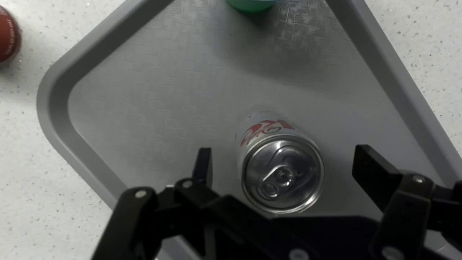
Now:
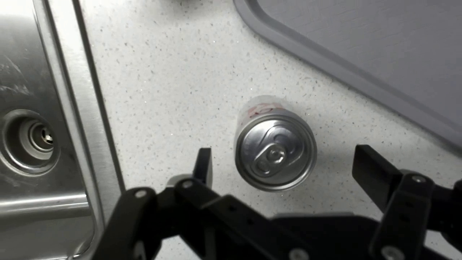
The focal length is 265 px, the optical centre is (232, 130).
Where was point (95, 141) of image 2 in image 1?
out of view
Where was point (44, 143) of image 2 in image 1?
out of view
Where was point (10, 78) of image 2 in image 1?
out of view
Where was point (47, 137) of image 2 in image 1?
out of view
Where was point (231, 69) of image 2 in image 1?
[21, 141]
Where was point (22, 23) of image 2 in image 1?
out of view
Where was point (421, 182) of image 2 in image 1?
on the gripper
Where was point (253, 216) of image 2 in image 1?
on the gripper
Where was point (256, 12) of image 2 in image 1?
[52, 106]
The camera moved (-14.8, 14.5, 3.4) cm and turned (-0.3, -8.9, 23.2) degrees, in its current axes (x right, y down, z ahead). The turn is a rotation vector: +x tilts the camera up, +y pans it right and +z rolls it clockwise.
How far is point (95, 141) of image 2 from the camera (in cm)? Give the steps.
In image 1: out of view, so can't triangulate
Estimated depth ≈ 28.6 cm
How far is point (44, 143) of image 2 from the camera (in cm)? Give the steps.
In image 1: out of view, so can't triangulate
Estimated depth ≈ 45.7 cm
